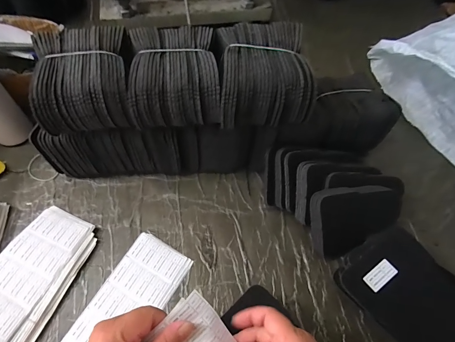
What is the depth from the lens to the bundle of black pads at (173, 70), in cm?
37.8
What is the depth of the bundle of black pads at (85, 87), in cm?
37.3
